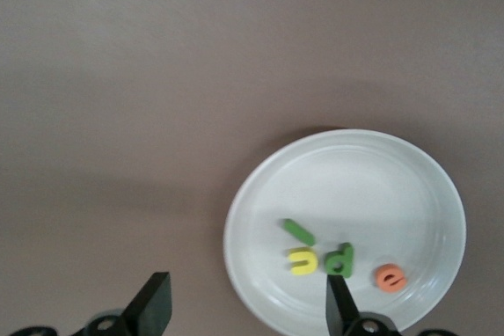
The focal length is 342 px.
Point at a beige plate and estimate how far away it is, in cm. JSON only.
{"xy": [359, 171], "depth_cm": 29.5}
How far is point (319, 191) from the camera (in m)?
0.300
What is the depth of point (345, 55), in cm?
27.2
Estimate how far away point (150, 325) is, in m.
0.128
